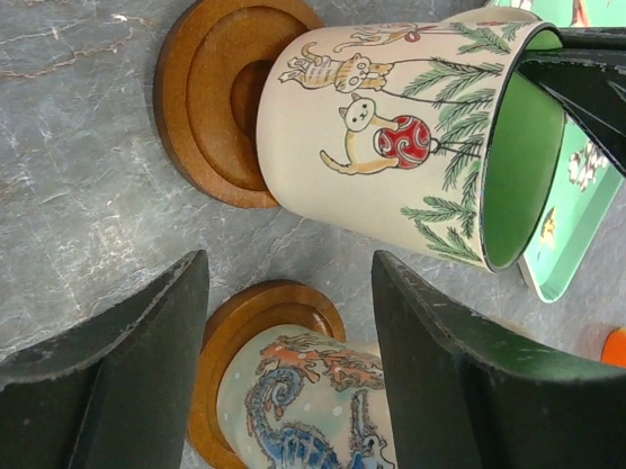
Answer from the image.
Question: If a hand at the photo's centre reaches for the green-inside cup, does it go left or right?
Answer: right

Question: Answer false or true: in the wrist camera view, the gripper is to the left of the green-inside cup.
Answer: true

